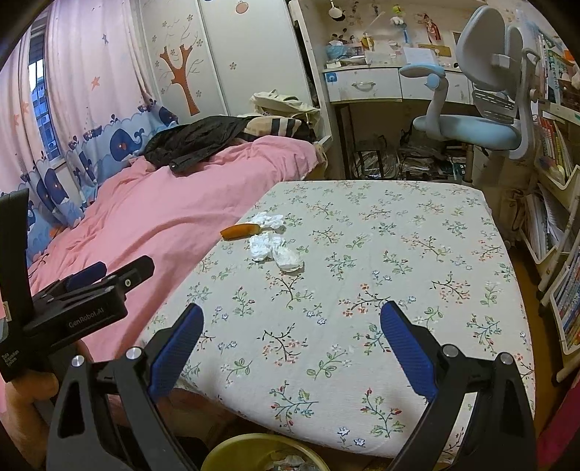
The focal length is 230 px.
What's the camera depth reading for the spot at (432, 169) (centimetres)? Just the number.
127.1
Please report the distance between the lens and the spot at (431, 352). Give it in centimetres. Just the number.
6.4
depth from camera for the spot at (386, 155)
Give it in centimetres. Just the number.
137.7
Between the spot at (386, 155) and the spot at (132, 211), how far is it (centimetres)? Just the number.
146.4
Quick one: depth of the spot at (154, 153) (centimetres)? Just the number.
110.7
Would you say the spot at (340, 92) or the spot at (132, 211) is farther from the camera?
spot at (340, 92)
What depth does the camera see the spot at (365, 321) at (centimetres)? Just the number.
19.2
